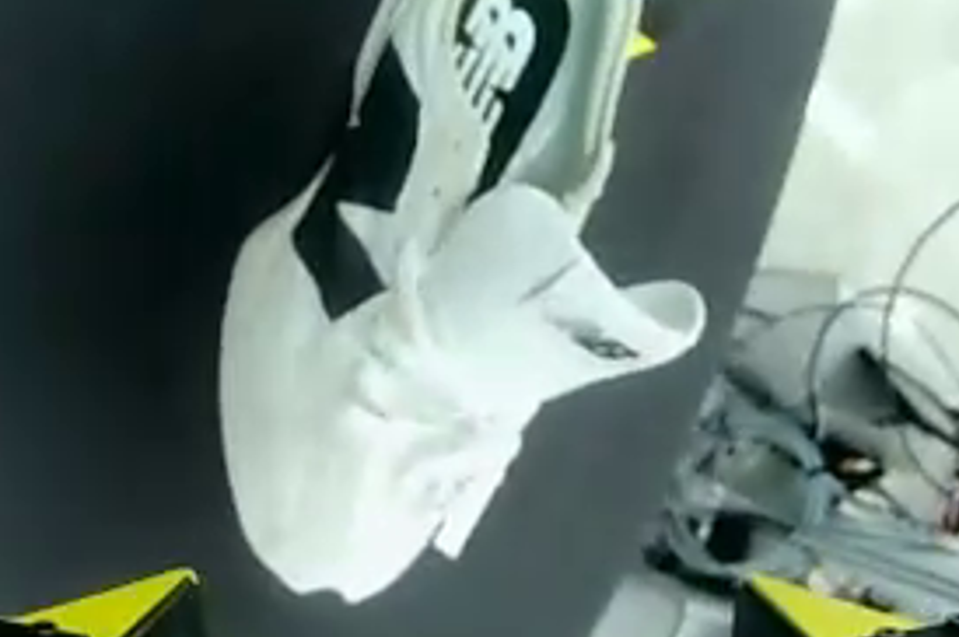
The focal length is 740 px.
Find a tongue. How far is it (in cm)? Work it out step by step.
Pixel: (530, 323)
Endpoints: (437, 248), (628, 372)
Size in pixels = √((628 - 437)² + (372 - 248)²) = 228 px
Real size ≈ 6.4 cm
Distance = focal length × real size / size in pixels = 740 × 6.4 / 228 = 20.8 cm
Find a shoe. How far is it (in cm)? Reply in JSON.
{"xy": [421, 299], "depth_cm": 22.5}
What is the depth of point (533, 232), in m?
0.181
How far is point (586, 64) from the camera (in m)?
0.285
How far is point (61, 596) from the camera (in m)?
0.274
